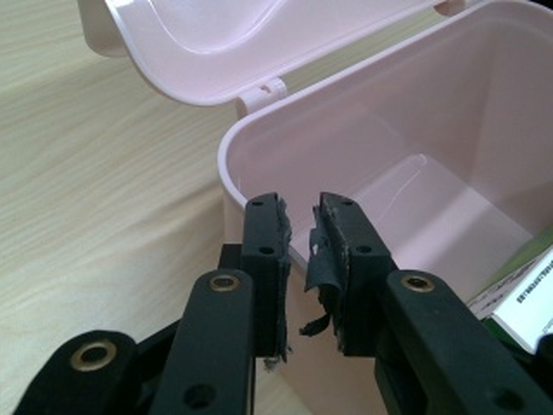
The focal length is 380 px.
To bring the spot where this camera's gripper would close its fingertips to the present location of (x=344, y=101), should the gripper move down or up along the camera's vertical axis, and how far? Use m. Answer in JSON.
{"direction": "up", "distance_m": 0.057}

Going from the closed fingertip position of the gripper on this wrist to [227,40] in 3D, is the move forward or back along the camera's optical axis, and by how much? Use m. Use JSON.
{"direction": "forward", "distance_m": 0.023}

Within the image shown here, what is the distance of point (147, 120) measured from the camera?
30.4 centimetres

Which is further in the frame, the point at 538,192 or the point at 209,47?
the point at 538,192

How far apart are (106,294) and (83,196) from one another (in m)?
0.077

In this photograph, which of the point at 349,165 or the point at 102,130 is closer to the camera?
the point at 349,165

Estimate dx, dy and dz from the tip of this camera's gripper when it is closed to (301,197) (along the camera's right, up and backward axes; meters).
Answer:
(0.007, 0.013, -0.104)

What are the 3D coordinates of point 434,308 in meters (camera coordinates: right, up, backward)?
(0.027, -0.017, -0.065)

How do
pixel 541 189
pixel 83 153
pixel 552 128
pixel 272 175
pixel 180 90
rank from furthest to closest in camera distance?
pixel 83 153 → pixel 541 189 → pixel 552 128 → pixel 272 175 → pixel 180 90

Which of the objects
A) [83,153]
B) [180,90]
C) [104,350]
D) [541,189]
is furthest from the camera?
[83,153]

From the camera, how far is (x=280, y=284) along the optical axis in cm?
7.9

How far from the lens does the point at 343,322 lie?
8.1 cm

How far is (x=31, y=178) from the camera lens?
0.260 meters

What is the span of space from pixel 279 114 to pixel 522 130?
0.639 ft

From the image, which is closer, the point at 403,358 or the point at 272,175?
the point at 403,358

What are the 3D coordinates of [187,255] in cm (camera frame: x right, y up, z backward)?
(-5.8, -3.1, -24.2)

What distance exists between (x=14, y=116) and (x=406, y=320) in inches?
13.20

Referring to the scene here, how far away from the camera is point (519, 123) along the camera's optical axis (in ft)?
0.812

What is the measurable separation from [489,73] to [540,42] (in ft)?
0.101

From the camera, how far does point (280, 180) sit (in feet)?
0.604

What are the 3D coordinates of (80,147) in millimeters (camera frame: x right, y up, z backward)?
(-149, 45, -280)

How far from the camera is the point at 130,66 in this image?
1.113 feet

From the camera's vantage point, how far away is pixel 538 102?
9.17 inches

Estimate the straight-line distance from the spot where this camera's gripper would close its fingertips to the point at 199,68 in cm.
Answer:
6.7

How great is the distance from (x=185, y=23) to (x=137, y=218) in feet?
0.505

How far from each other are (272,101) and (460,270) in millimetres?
193

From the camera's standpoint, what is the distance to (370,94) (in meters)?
0.188
